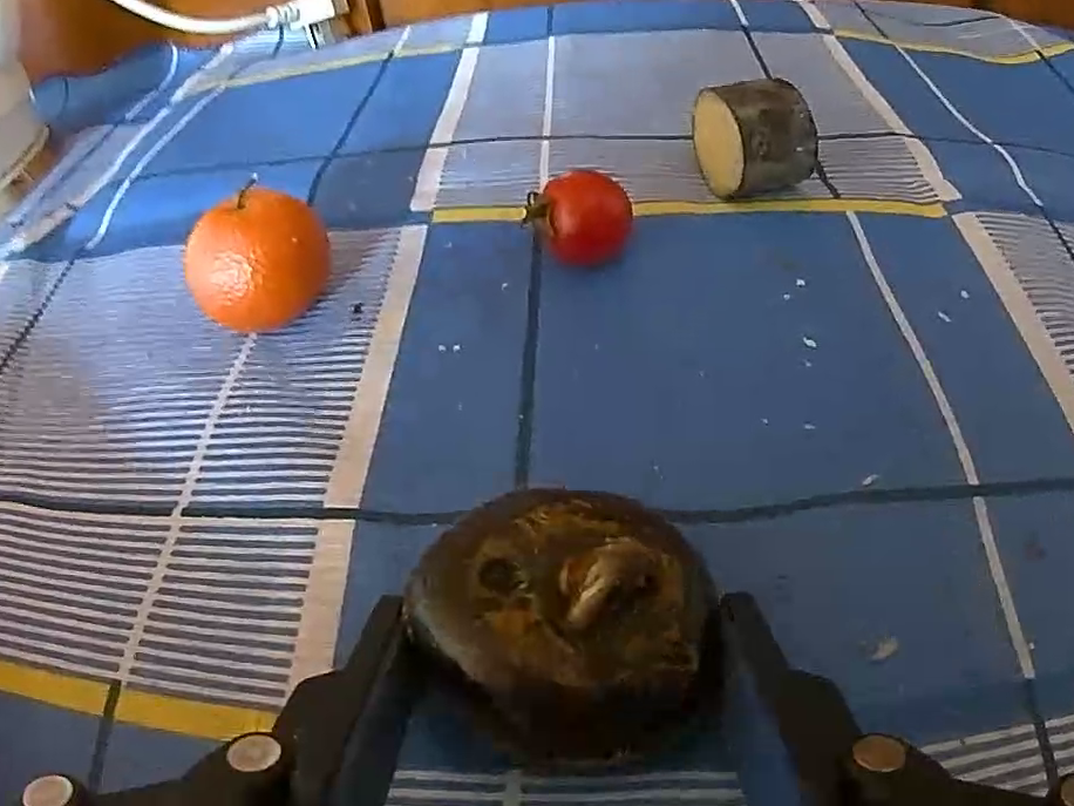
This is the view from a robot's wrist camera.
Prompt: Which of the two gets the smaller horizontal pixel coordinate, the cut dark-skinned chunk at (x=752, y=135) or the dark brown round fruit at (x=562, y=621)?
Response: the dark brown round fruit

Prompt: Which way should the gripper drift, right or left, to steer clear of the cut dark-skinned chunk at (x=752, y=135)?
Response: left

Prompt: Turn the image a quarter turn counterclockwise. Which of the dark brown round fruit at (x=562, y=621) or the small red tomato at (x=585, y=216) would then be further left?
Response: the small red tomato

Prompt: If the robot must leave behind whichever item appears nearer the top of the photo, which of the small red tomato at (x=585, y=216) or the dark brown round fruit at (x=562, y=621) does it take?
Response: the dark brown round fruit

